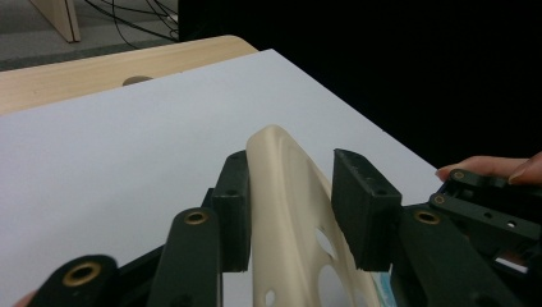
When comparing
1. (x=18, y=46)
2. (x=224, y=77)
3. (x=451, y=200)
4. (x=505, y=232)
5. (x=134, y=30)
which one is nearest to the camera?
(x=505, y=232)

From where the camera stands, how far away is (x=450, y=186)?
170mm

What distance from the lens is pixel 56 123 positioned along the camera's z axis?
0.895 feet

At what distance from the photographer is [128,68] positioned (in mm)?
392

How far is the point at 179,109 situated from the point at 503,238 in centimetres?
31.7

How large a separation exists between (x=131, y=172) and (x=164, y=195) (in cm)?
4.0

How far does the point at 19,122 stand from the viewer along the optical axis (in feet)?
0.857

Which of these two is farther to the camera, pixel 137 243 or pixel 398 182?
pixel 398 182

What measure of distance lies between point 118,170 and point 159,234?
0.252 ft

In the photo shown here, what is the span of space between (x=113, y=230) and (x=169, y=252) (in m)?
0.198

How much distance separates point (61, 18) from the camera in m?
1.352

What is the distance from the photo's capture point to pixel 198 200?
263 mm

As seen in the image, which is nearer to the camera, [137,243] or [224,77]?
[137,243]

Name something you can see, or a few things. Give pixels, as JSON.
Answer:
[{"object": "case", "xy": [288, 192]}]

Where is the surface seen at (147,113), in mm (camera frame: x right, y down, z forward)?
(-141, -47, 317)

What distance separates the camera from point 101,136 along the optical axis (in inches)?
10.97

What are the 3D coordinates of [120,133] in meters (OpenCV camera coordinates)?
(-0.156, -0.021, 0.287)

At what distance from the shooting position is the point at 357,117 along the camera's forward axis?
434 mm
